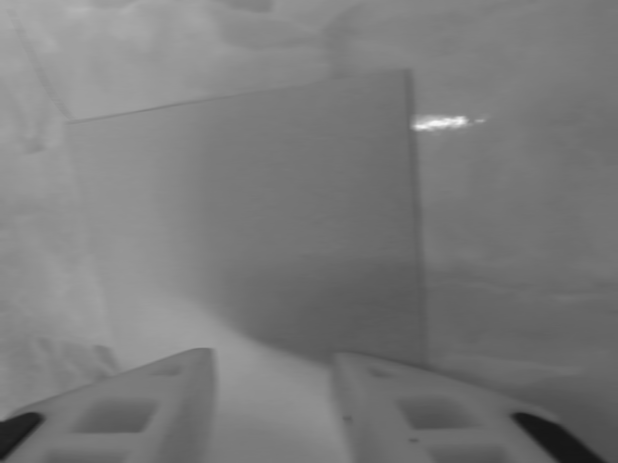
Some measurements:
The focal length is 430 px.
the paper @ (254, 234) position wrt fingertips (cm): 0.6 to the left, 2.7 up, 1.2 forward
